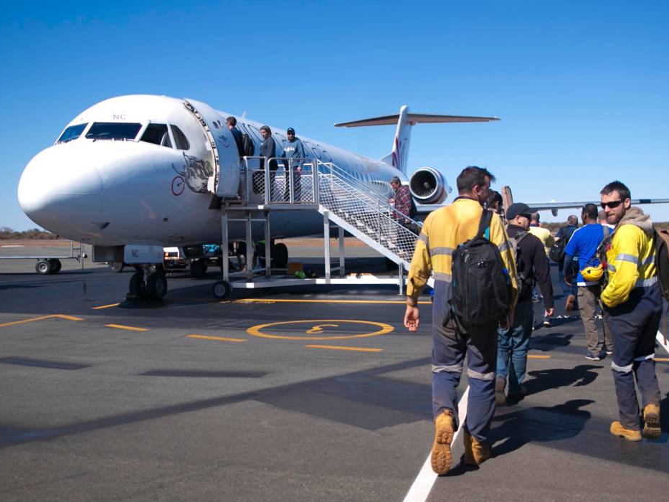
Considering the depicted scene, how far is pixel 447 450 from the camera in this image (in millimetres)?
4361

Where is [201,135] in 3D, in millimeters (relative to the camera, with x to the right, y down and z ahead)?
(-2745, -2399, 14019)

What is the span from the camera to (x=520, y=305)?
6.24 meters

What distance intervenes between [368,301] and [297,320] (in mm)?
3251

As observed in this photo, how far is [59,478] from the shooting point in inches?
177

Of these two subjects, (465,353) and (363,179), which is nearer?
(465,353)

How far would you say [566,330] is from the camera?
1015 cm

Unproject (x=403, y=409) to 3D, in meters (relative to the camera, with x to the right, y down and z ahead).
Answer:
(0.61, 1.40, 5.87)

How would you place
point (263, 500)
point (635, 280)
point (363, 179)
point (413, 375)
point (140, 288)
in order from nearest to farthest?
point (263, 500) < point (635, 280) < point (413, 375) < point (140, 288) < point (363, 179)

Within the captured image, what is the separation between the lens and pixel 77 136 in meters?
13.0

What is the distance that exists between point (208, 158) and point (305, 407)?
906 centimetres

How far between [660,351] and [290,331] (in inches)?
208

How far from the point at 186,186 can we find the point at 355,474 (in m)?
9.92

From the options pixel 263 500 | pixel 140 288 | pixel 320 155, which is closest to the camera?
pixel 263 500

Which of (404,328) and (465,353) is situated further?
(404,328)

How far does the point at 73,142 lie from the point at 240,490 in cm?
987

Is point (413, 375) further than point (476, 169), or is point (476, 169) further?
point (413, 375)

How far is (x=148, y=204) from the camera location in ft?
41.6

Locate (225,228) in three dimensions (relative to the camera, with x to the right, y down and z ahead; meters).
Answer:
(-2.34, -0.49, 14.63)

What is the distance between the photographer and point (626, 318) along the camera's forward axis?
495cm

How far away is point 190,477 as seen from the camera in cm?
443

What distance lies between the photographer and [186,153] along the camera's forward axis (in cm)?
1353

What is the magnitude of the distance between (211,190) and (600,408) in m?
9.94
